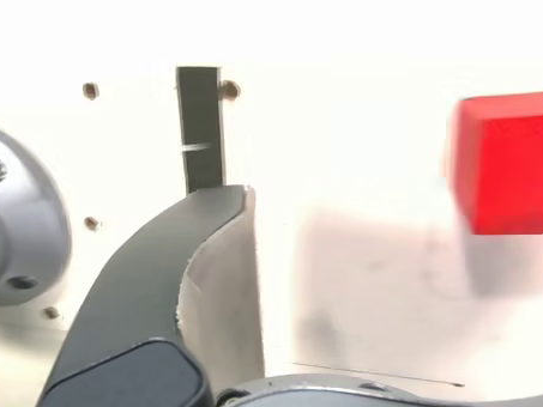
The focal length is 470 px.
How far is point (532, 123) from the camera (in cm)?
14.2
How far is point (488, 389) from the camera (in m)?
0.235
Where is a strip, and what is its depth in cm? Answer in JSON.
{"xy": [197, 127], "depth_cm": 20.7}
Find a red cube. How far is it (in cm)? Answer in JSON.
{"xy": [534, 161], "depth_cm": 14.7}
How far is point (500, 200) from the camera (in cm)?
15.4
